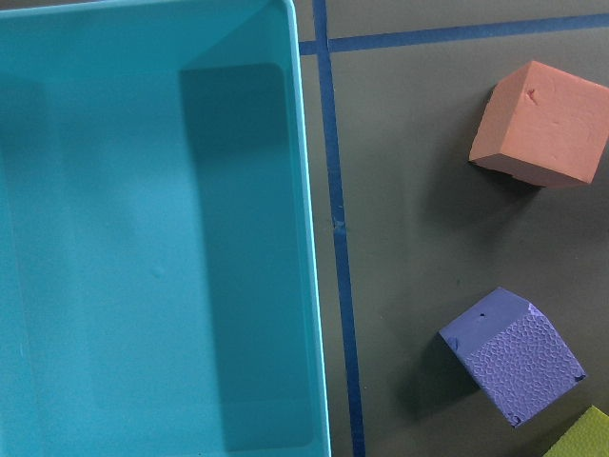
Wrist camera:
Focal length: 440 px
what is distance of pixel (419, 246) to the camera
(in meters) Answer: It's 0.345 meters away.
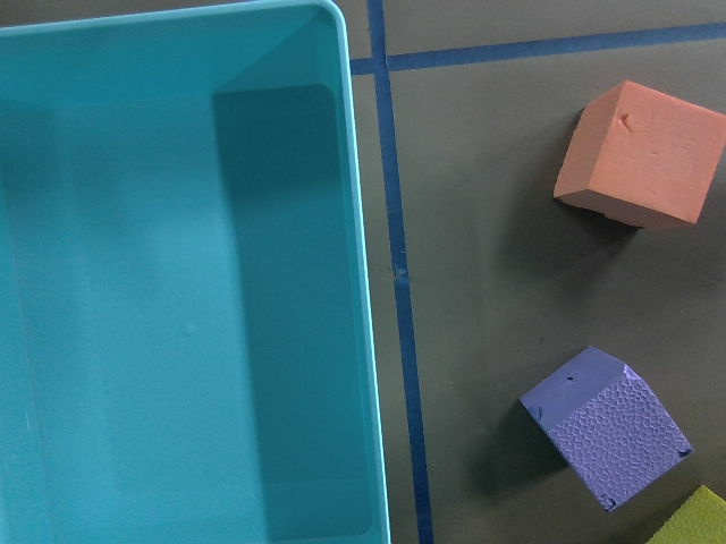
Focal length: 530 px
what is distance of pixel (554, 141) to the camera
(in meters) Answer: It's 0.340 meters away.
